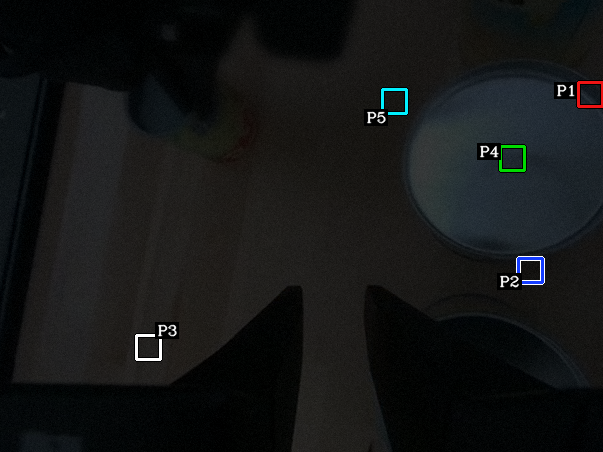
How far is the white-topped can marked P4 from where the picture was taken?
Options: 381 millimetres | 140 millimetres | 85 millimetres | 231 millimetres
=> 140 millimetres
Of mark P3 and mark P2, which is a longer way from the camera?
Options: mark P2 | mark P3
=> mark P3
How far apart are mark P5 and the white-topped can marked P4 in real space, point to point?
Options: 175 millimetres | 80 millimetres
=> 175 millimetres
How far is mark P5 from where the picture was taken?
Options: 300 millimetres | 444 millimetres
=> 300 millimetres
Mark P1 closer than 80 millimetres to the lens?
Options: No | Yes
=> No
